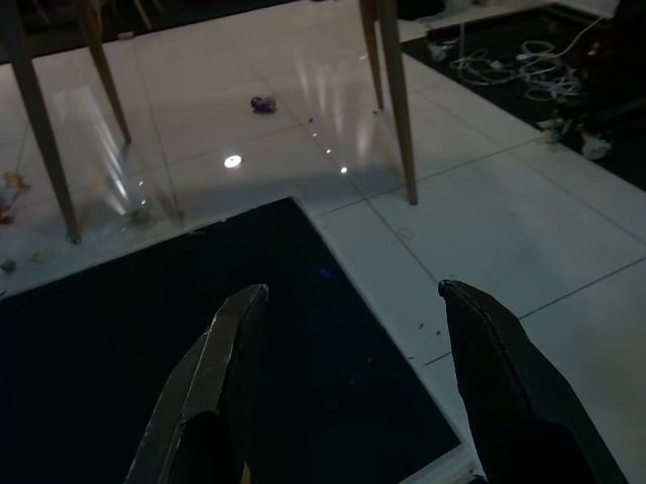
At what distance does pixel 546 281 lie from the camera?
98.8 centimetres

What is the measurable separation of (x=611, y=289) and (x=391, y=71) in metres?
0.742

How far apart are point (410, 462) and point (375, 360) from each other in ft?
0.672

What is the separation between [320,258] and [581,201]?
30.66 inches

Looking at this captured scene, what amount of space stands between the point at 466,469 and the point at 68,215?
45.37 inches

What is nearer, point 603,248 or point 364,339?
point 364,339

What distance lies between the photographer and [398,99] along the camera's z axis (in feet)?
3.462

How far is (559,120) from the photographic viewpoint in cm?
134.1

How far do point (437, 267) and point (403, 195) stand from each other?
0.980 ft

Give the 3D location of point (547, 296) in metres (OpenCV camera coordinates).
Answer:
(0.526, 0.141, 0.958)

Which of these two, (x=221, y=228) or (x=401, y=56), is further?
(x=221, y=228)

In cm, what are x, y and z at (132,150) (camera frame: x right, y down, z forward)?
(-71.5, -32.4, 153.4)

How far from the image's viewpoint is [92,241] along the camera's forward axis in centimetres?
119.9

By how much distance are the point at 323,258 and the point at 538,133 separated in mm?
930

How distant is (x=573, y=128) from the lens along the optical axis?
1343mm

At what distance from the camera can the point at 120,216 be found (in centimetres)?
126.9

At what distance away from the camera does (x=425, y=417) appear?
0.791 meters

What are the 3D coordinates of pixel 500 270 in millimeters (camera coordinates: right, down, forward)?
(441, 84, 1020)

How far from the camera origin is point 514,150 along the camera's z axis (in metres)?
1.374

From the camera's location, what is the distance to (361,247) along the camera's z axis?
43.53 inches

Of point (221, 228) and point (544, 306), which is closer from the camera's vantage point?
point (544, 306)
